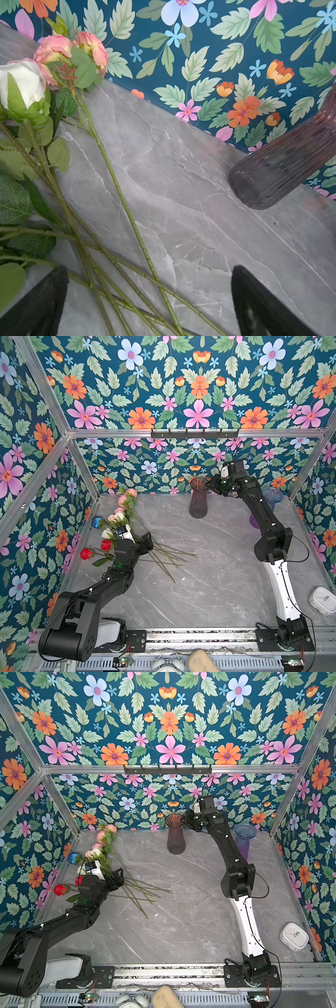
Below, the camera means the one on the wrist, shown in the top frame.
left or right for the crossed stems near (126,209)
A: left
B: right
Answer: A
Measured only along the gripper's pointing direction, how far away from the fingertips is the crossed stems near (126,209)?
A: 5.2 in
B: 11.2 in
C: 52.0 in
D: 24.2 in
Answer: A
